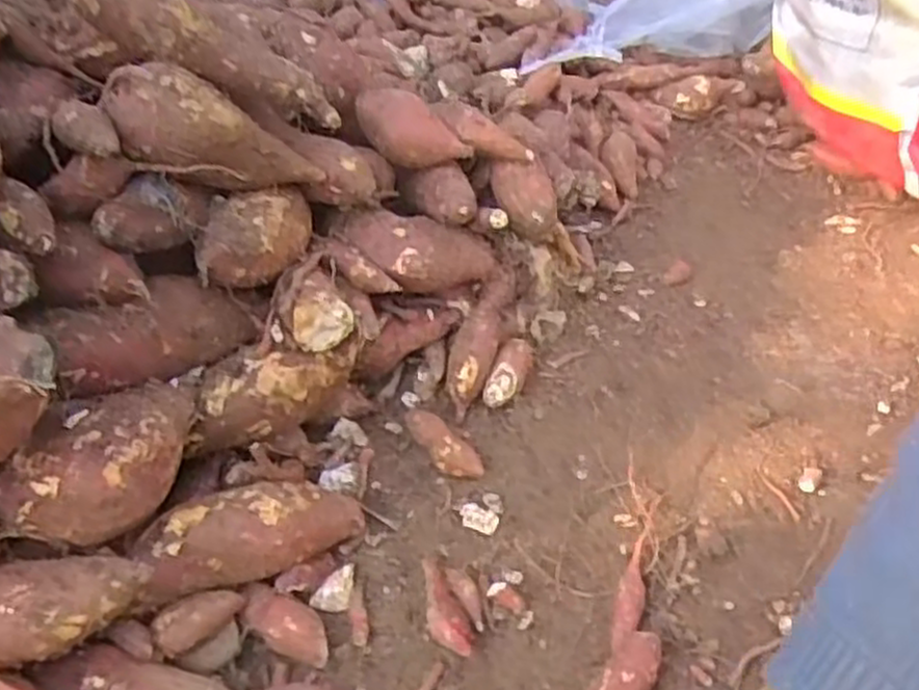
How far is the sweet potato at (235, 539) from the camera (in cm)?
57.0
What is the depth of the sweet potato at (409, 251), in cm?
68.7
